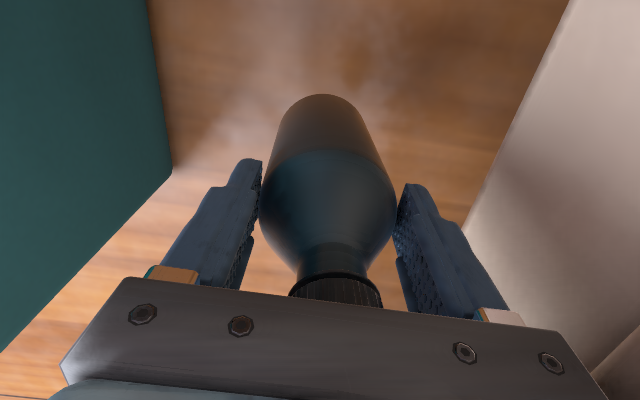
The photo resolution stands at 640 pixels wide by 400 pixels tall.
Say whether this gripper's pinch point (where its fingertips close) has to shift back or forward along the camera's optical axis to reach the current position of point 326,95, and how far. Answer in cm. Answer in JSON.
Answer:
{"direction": "forward", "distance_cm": 6.9}

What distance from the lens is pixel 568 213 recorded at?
0.362ft

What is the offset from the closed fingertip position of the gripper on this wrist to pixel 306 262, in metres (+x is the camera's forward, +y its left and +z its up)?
(-0.042, 0.010, -0.023)

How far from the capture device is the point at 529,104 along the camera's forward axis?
13.9 centimetres

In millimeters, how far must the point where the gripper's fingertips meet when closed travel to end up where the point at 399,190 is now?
243

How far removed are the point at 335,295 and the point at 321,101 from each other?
0.489ft

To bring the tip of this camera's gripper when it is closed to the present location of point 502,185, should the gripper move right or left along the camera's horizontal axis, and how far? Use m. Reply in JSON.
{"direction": "right", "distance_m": 0.081}

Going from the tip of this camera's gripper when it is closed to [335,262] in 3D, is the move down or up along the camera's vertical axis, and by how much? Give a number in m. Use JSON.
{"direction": "down", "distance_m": 0.022}

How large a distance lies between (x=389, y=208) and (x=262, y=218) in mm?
57

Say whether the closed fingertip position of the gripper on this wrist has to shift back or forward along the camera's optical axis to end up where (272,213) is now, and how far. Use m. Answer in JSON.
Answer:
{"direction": "back", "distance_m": 0.019}

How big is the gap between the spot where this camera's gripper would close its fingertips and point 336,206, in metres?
0.032

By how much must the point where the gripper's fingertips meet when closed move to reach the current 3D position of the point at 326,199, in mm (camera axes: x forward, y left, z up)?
(-30, 2, -1)

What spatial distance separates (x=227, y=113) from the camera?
13.21 inches

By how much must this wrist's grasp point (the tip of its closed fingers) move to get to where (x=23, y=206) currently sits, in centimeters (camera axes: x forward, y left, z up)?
(2.2, 16.9, -0.5)

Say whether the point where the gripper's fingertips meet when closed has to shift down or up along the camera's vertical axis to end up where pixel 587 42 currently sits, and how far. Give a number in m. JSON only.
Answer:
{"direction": "up", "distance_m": 0.055}

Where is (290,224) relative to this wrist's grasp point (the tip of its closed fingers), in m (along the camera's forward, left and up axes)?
(-0.029, 0.016, -0.011)

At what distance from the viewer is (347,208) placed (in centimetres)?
12.2

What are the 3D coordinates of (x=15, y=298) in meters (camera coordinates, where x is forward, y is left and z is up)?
(0.176, 0.169, -0.055)

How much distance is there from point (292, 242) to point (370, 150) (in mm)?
62

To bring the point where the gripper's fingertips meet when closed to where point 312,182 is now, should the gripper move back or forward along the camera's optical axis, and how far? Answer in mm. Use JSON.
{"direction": "back", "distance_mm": 26}
